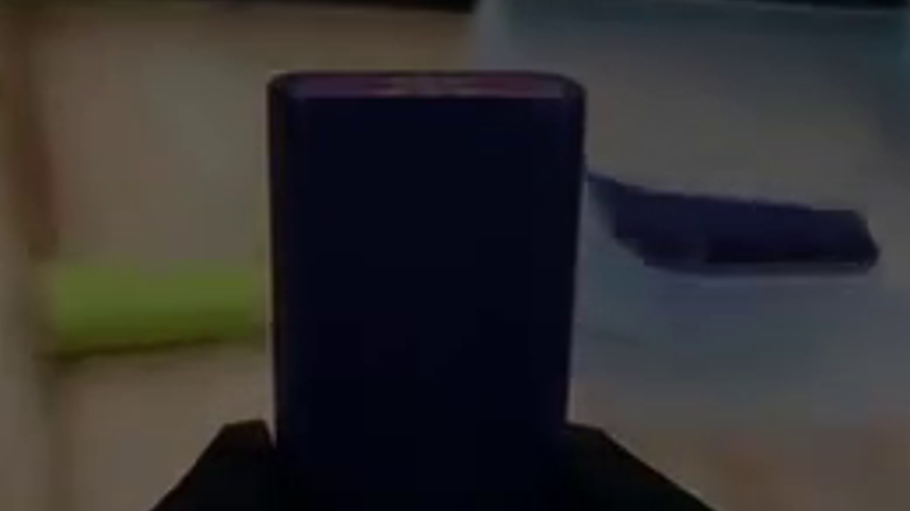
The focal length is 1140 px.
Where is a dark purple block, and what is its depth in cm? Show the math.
Location: (421, 421)
Endpoints: (285, 481), (551, 481)
Size in the image = 551 - 285 = 266 px
Real size: about 2.1 cm
Distance = focal length * real size / size in the image = 1140 * 2.1 / 266 = 9.0 cm
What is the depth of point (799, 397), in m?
0.319
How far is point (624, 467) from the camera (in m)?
0.096
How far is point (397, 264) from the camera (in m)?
0.084
